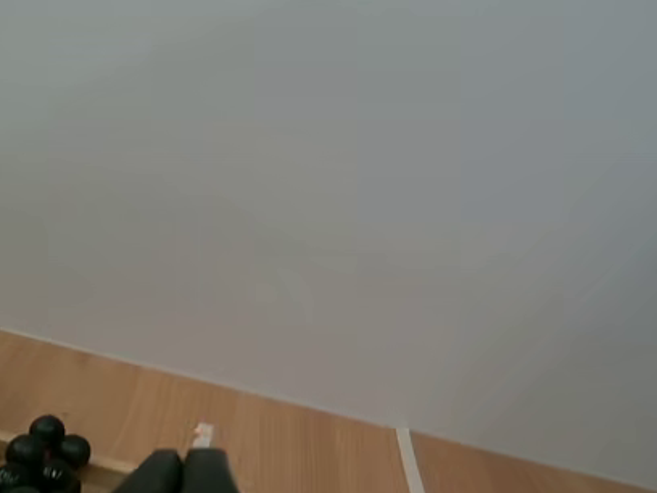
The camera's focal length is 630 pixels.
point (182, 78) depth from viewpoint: 0.432 m
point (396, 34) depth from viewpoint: 0.434 m
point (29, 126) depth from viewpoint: 0.437 m
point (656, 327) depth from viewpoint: 0.515 m
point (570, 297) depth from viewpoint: 0.504 m
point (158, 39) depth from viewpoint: 0.422 m
